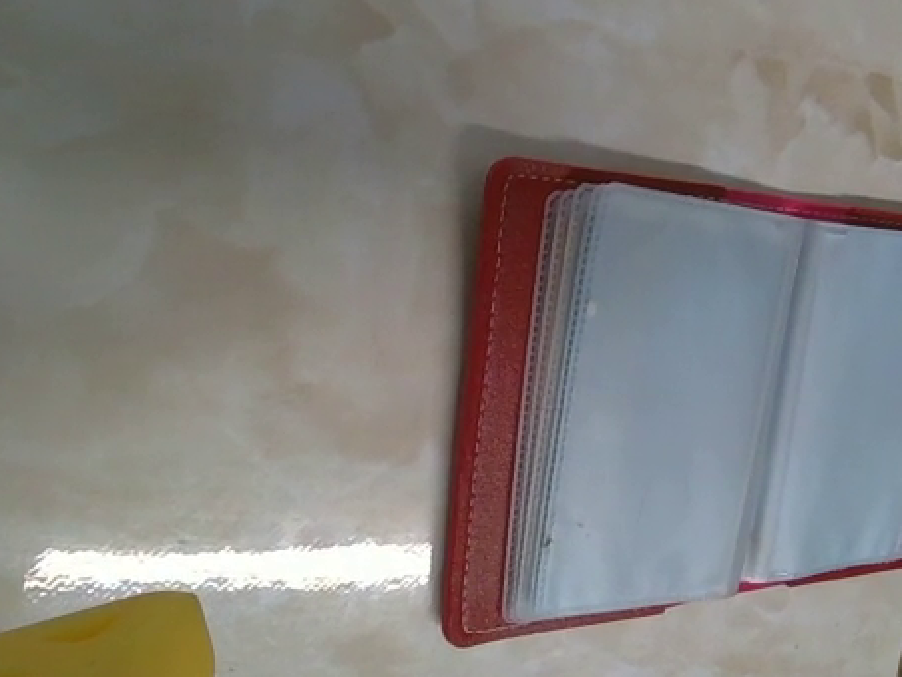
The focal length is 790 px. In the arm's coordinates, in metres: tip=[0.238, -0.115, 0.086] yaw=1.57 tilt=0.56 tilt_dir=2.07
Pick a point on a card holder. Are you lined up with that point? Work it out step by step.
Card holder: pixel (725, 407)
Spot straight below the gripper: (378, 457)
Gap right in the picture: about 0.080 m
Gap up in the picture: about 0.003 m
Picture right, in the arm's axes = (cos(yaw), sin(yaw)) = (cos(1.57), sin(1.57)) = (0.001, 1.000)
Picture up, in the arm's axes = (-sin(yaw), cos(yaw)) = (-1.000, 0.001)
Move = gap right * picture right + gap up * picture up = 0.080 * (0.001, 1.000) + 0.003 * (-1.000, 0.001) = (-0.003, 0.080) m
Goal = tip + move = (0.238, -0.115) + (-0.003, 0.080) = (0.235, -0.035) m
Length of the move = sqrt((-0.003)^2 + 0.080^2) = 0.080 m
Lined up (within 0.02 m)? 0.080 >= 0.02, so no
